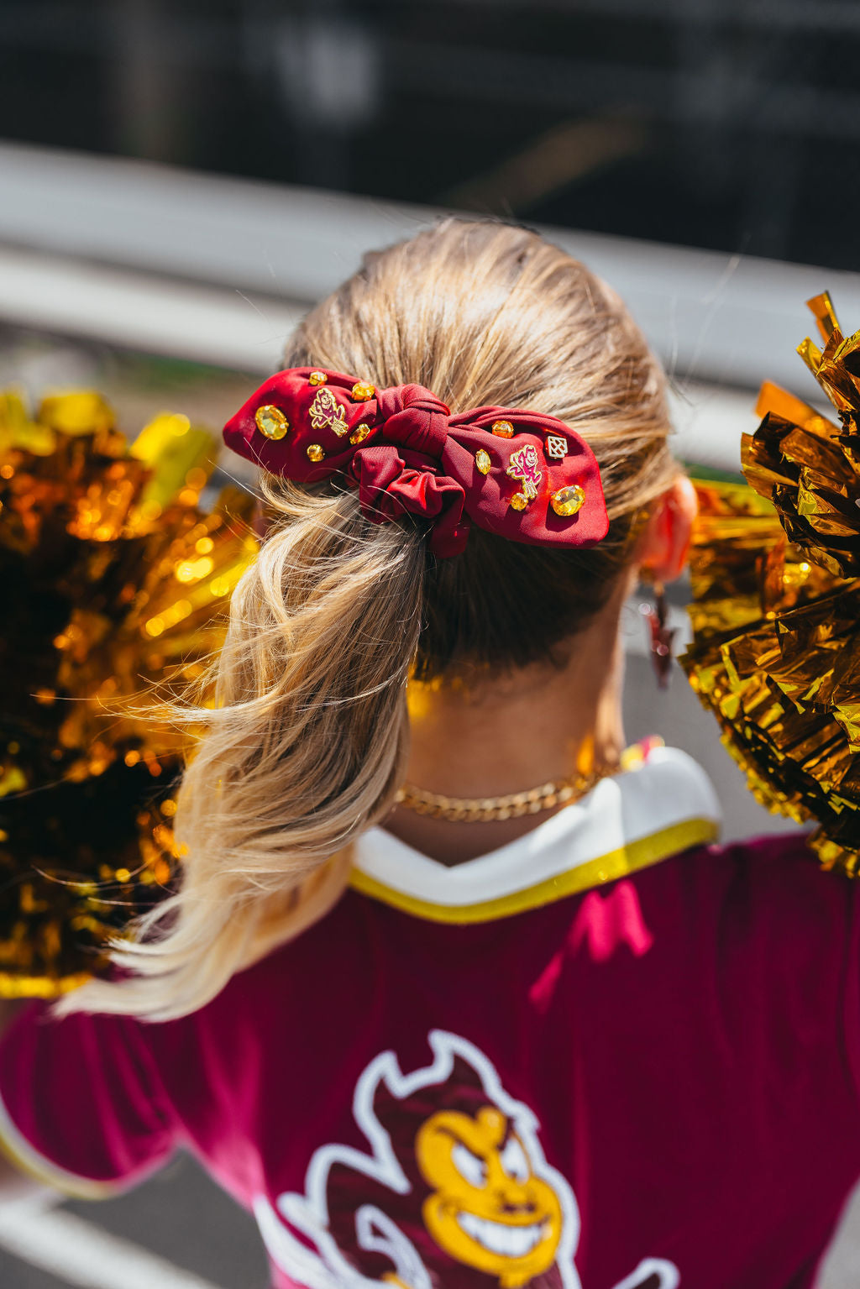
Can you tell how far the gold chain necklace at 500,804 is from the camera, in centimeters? I'd estimate 83.5 cm.
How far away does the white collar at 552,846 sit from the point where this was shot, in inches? 32.0 in, roughly.
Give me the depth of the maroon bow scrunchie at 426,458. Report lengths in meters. 0.712 m or so.
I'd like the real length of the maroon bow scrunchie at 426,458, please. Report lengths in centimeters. 14.6 cm, roughly.
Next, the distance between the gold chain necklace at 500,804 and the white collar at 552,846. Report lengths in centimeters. Just about 3.5 cm.
